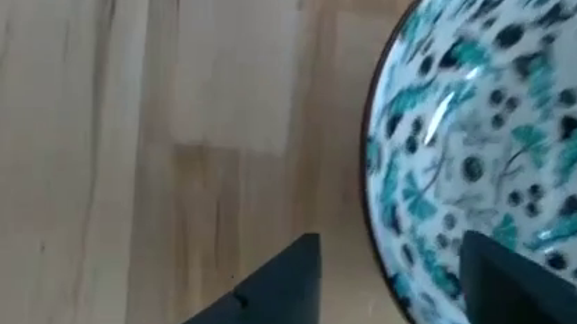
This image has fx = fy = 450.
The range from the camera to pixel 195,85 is 0.143 m.
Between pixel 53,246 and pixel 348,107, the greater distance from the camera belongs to pixel 348,107.
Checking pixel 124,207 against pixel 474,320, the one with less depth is pixel 474,320.
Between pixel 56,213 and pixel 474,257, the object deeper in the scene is pixel 56,213.
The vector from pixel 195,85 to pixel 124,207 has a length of 0.042 m.
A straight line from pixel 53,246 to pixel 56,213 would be 0.009 m long.
